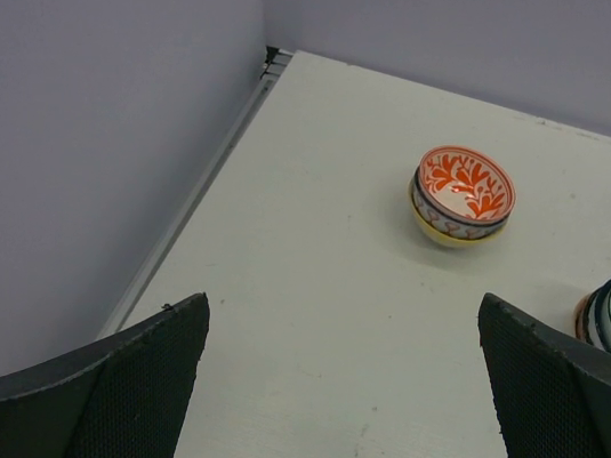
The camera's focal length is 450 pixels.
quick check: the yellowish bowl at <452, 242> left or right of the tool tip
Right
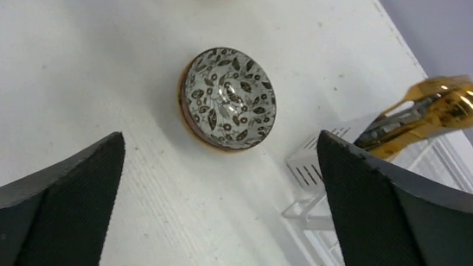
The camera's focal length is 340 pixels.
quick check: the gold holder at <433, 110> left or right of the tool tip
Right
